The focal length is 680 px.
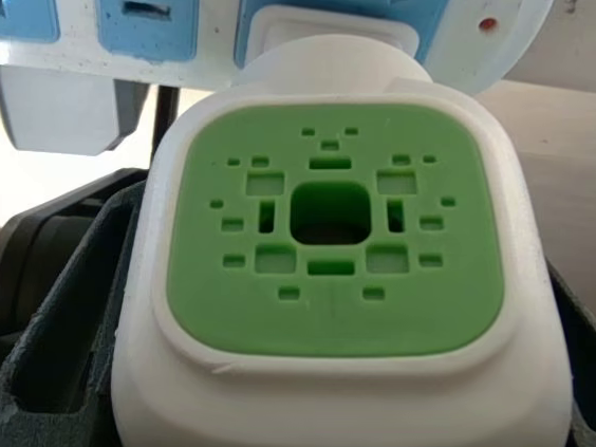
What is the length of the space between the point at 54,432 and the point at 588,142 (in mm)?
1367

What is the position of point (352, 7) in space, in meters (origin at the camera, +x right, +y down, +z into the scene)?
(0.008, -0.034, 0.109)

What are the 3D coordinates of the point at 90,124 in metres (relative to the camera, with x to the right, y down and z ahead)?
(-0.286, -0.137, 0.929)

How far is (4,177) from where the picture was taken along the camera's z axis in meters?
1.44

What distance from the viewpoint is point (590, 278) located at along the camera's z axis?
1.68 m

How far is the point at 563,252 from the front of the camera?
1.60 meters

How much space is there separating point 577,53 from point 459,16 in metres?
0.06

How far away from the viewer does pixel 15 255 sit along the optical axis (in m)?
0.40

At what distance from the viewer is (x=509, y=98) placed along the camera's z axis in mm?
1218

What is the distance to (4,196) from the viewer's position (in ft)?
4.89

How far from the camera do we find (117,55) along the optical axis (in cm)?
14.2

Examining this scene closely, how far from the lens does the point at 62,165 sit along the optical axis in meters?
1.42

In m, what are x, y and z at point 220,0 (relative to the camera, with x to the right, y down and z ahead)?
(-0.014, -0.040, 0.123)

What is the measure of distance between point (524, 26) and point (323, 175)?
64mm

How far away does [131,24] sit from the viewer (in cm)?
13.6
